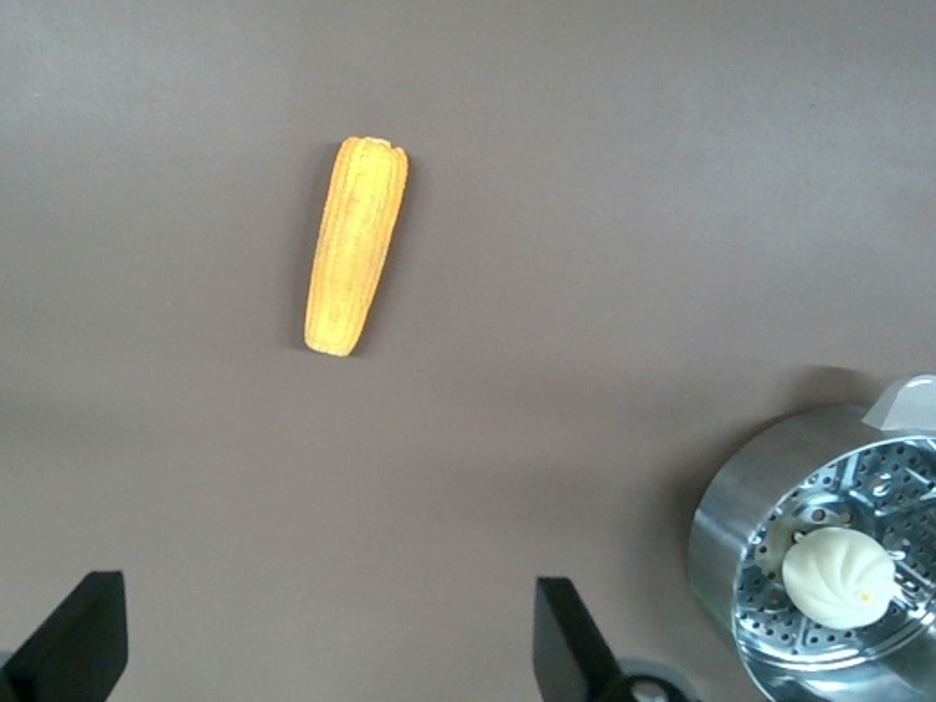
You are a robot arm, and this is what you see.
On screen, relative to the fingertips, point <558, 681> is lower.
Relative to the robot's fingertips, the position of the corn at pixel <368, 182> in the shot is higher.
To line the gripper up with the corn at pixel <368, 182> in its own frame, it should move 0.004 metres right and 0.129 metres up.
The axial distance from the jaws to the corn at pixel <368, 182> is 0.323 metres.
